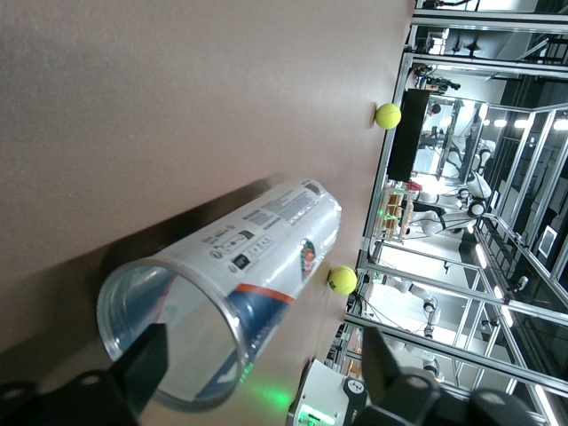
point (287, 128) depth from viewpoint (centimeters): 33.3
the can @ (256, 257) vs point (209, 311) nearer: can @ (256, 257)
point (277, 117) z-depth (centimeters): 30.3
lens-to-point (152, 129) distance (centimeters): 16.4
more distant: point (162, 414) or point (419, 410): point (162, 414)
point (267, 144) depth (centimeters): 29.7
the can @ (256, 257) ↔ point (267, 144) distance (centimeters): 14.8
